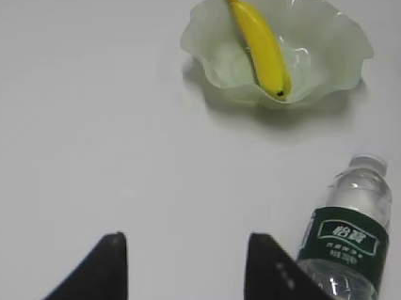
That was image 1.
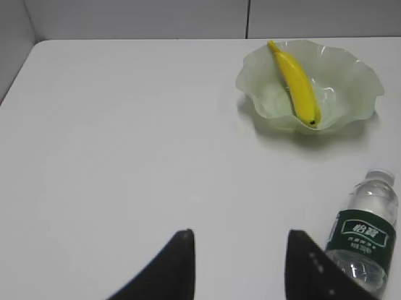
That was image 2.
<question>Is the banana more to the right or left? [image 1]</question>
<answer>right</answer>
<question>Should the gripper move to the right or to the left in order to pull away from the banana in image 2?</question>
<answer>left</answer>
